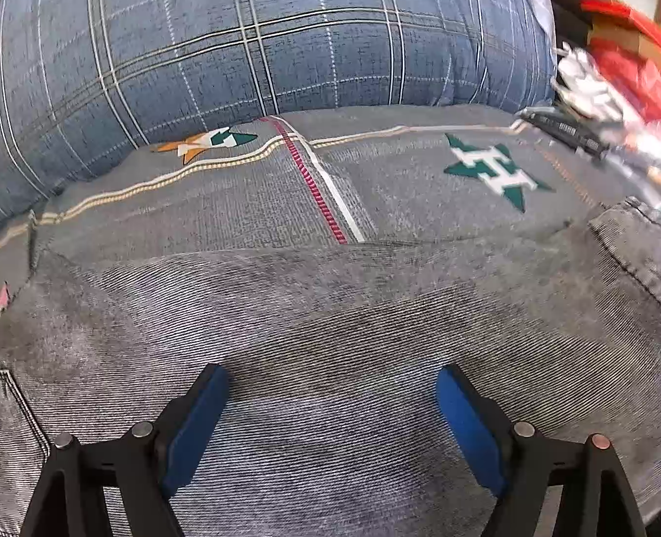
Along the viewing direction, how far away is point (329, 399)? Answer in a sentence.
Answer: Point (329, 399) appears at a camera distance of 0.110 metres.
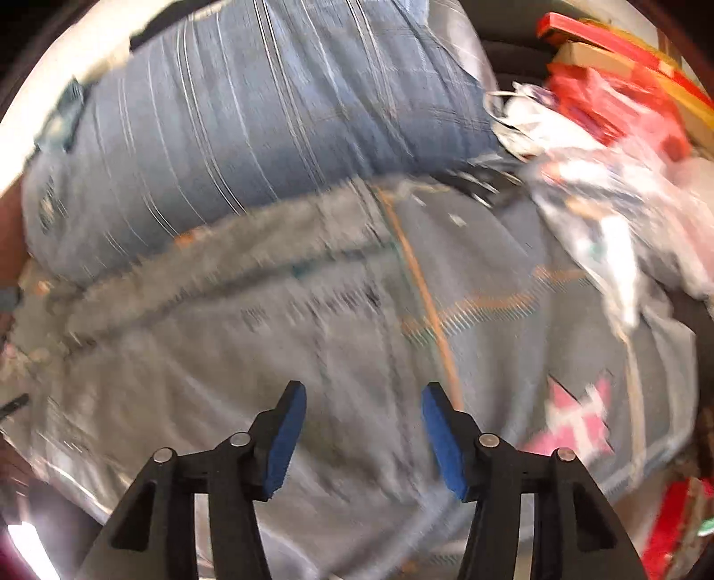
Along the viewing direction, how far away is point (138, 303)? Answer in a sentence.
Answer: Point (138, 303) appears at a camera distance of 0.299 metres.
